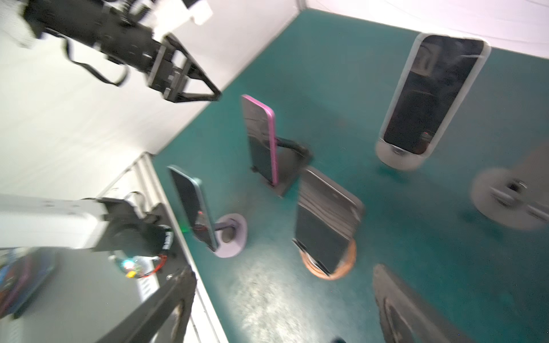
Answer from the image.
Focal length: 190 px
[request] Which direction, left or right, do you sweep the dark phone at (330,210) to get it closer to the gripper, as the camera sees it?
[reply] left
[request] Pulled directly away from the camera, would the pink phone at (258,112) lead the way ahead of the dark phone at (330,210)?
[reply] yes
